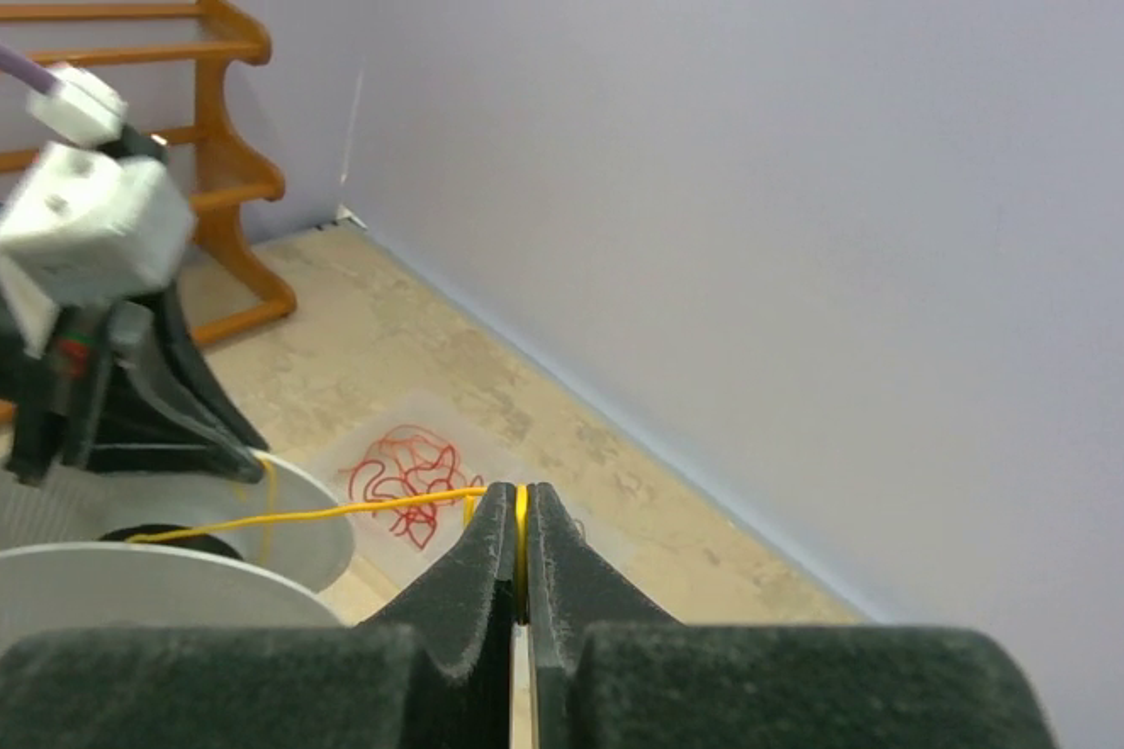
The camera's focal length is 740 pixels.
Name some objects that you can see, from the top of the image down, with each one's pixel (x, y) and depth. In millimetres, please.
- clear plastic tray: [481, 456]; 816 mm
- red string: [408, 461]; 786 mm

